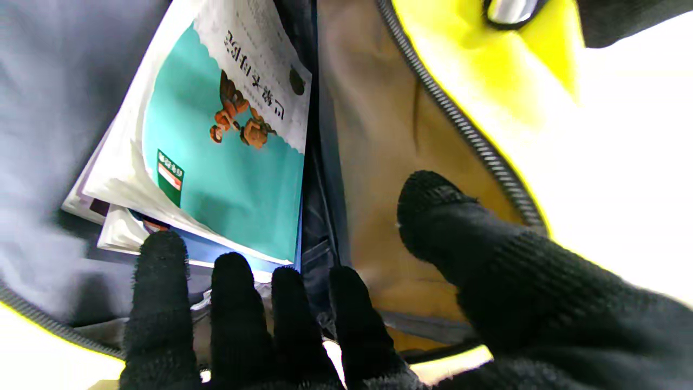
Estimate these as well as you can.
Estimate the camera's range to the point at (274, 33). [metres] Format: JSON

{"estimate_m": 0.23}

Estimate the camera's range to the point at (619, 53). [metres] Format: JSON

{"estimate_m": 0.49}

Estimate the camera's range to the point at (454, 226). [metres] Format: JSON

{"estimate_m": 0.07}

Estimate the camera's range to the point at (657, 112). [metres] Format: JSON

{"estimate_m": 0.43}

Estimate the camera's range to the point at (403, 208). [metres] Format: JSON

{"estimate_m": 0.09}

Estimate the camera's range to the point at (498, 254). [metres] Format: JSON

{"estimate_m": 0.06}

